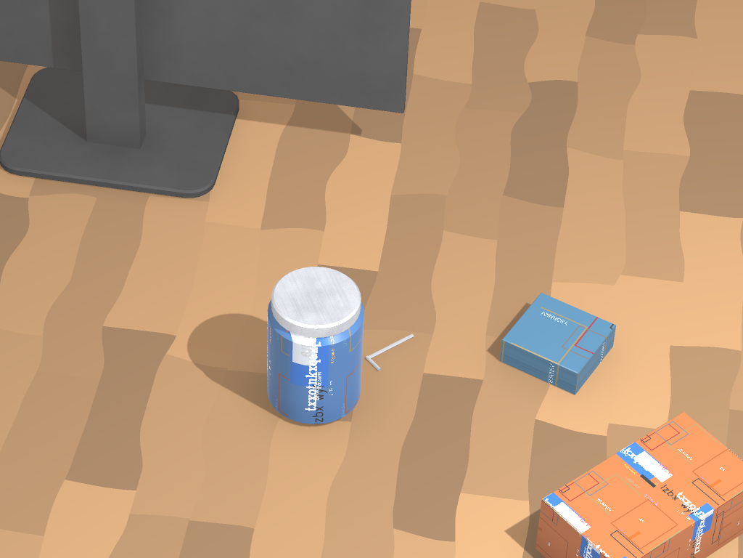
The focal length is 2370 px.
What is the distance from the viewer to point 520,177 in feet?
7.840

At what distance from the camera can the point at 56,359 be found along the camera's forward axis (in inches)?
85.83

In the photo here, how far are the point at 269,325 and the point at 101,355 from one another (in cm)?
19.3

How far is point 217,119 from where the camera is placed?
2.424m

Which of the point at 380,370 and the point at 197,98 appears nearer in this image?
the point at 380,370

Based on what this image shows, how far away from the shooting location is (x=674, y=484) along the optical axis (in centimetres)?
200.7

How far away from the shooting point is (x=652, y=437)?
204.6cm

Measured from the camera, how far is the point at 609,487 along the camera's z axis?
2.002 metres

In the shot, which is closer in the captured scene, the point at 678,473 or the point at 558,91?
the point at 678,473

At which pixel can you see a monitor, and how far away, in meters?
(183,80), 2.351 meters

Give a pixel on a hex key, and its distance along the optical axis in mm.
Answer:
(385, 349), 2201 mm

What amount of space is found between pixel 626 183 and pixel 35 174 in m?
0.591

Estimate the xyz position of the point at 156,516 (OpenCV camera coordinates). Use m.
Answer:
(-0.186, 0.204, 2.046)

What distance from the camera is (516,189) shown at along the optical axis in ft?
7.794

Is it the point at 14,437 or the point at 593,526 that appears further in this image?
the point at 14,437

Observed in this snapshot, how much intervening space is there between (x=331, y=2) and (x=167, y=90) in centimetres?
27.2

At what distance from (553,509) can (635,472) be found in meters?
0.084

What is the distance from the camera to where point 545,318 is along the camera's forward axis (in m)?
2.200

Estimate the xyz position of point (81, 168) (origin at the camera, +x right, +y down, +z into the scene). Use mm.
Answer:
(-288, -110, 2361)
